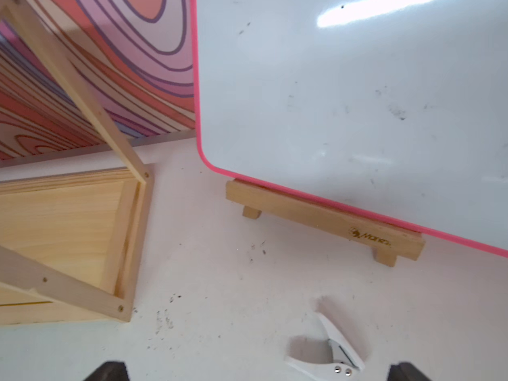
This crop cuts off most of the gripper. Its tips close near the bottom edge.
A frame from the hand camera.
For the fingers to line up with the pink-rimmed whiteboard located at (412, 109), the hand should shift 11cm to the right.
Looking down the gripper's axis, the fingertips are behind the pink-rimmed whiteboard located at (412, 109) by 16cm.
